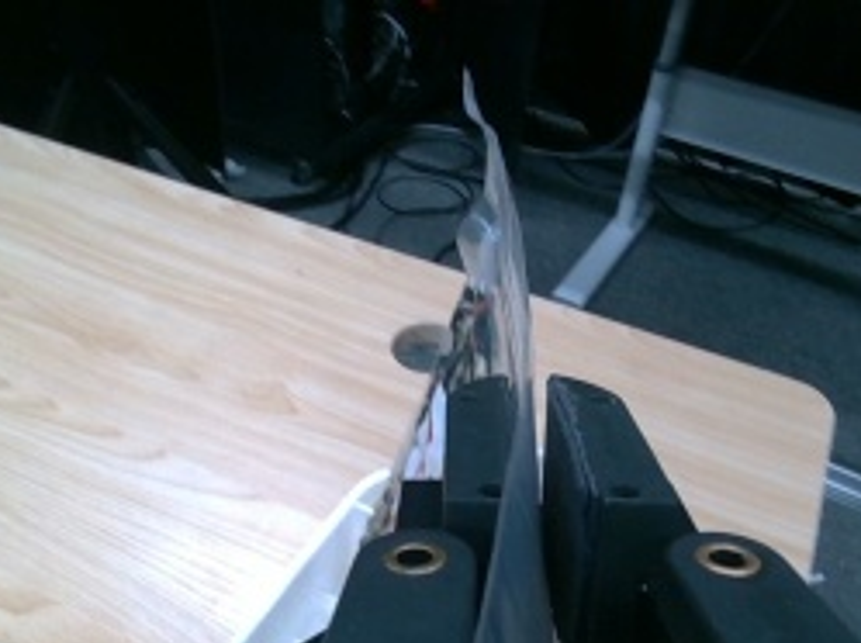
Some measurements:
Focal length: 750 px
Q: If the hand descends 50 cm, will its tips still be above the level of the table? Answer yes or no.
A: No
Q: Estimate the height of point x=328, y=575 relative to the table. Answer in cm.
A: 3.3
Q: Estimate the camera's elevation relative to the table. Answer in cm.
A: 32.5
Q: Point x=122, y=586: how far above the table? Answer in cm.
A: 0.0
